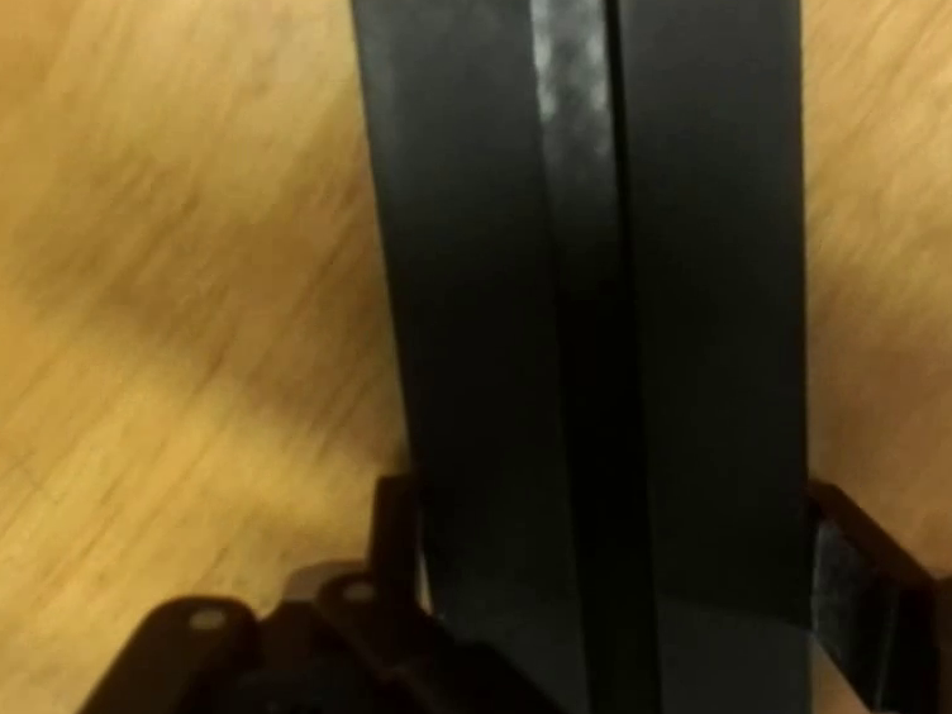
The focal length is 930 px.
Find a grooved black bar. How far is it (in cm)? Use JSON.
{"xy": [442, 8], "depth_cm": 13.0}
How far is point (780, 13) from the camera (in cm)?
13.0
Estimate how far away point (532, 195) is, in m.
0.14
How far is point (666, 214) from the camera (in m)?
0.14
